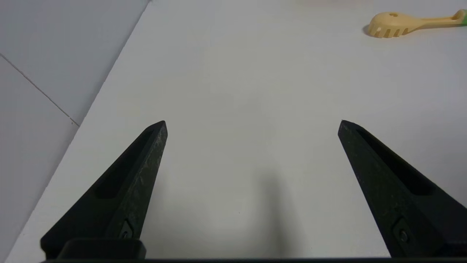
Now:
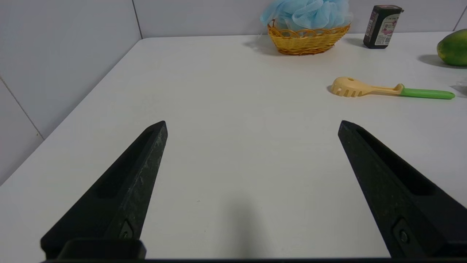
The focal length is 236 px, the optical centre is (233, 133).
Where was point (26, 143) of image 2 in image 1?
[63, 131]
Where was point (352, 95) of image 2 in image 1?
[395, 34]
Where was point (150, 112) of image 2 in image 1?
[170, 85]
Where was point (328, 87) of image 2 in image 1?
[365, 28]
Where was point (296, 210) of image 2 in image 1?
[329, 181]
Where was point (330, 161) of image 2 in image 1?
[367, 121]
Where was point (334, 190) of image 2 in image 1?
hidden
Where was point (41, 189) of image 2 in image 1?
[85, 174]
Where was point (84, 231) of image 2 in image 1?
on the gripper
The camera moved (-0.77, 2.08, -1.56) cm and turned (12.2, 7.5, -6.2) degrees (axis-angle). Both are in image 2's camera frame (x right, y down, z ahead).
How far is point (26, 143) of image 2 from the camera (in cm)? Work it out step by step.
Same point in image 1: (63, 131)
Lens distortion: small
Without the rotation = (63, 131) rotated by (-12.2, -7.5, 6.2) degrees = (7, 162)
Parallax in x = 7 − 26 = -19 px
Pixels from centre = 7 − 233 = -226 px
Depth = (focal length × move right − pixels from centre × move ahead) ÷ parallax = (236 × (-0.77) − (-226) × (-1.56)) ÷ (-19) = (-181.72 − 352.56) ÷ (-19) = -534.28 ÷ (-19) = 28.1 cm
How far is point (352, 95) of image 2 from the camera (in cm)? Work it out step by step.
Same point in image 1: (395, 34)
Lens distortion: small
Without the rotation = (395, 34) rotated by (-12.2, -7.5, 6.2) degrees = (352, 108)
Parallax in y = 108 − 95 = 13 px
Pixels from centre = 108 − 133 = -25 px
Depth = (focal length × move down − pixels from centre × move ahead) ÷ parallax = (236 × 2.08 − (-25) × (-1.56)) ÷ 13 = (490.88 − 39) ÷ 13 = 451.88 ÷ 13 = 34.8 cm
